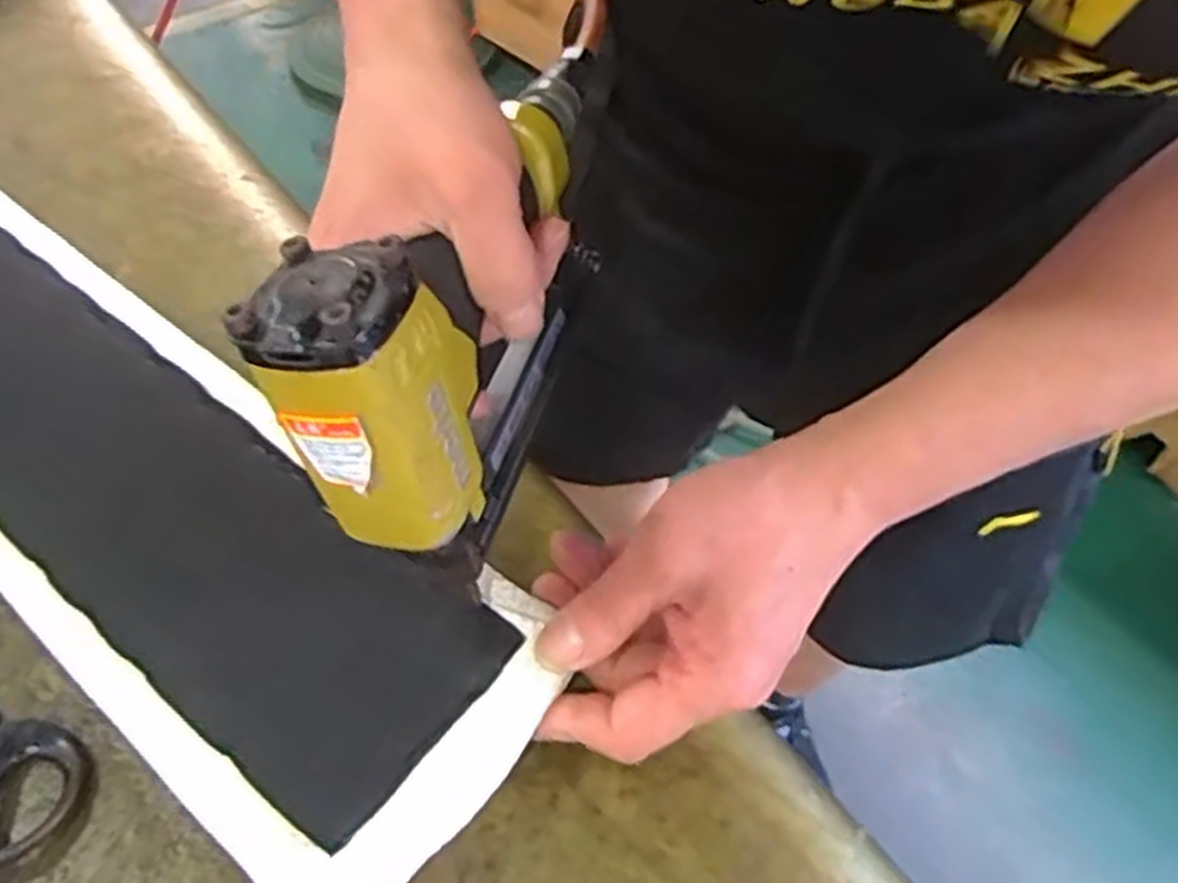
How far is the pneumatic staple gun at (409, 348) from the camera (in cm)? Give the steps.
Endpoints: (579, 46), (436, 568)
Physical size ≈ 20.0 cm
Size in the image = √((579 - 436)² + (568 - 46)²) = 541 px
Focal length ≈ 950 px
Distance from the camera = focal length · physical size / size in the image = 950 · 20.0 / 541 = 35.1 cm
